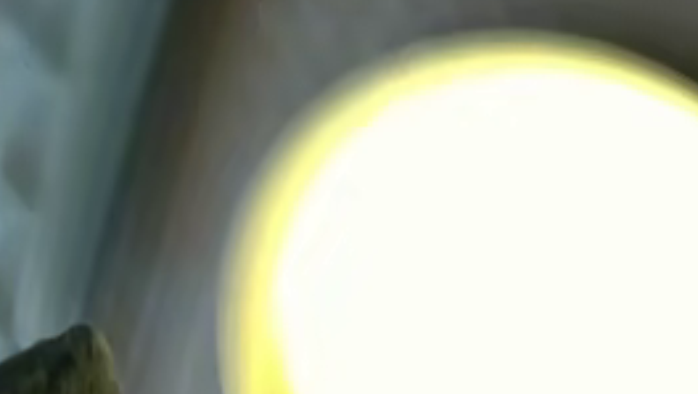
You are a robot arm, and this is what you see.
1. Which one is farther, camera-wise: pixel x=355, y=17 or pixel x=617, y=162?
pixel x=355, y=17
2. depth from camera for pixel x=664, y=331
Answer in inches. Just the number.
9.3
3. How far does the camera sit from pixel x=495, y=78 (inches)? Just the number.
9.9
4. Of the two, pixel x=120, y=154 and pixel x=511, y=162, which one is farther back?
pixel x=120, y=154
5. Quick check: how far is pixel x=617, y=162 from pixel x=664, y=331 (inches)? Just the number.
2.0
